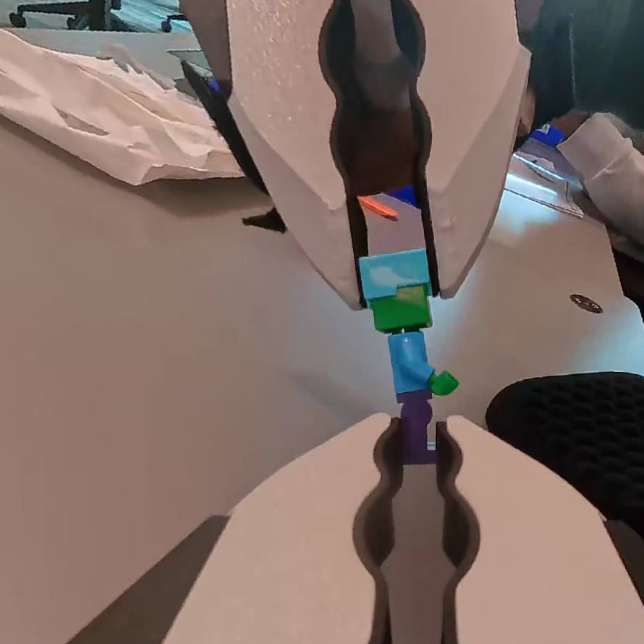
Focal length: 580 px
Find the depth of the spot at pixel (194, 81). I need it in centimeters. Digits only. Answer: 18.9
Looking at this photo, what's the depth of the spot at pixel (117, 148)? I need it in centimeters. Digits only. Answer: 47.5
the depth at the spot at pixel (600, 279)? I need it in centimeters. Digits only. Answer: 63.6
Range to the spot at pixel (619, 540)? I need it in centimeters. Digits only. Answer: 7.8
